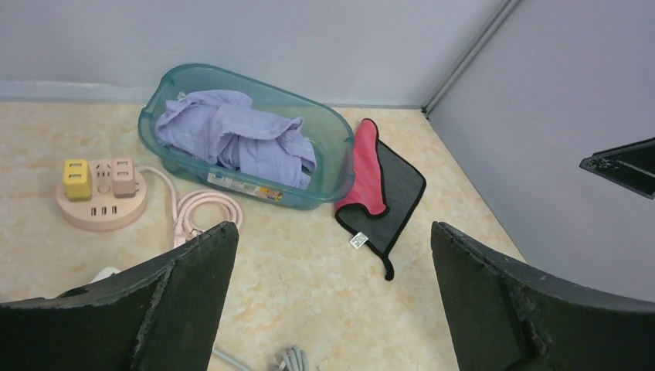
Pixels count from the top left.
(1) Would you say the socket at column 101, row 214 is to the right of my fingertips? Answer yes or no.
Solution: no
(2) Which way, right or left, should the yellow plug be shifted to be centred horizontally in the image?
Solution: right
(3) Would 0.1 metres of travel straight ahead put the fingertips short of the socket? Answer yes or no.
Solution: yes
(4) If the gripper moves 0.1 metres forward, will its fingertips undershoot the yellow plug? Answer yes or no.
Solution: yes
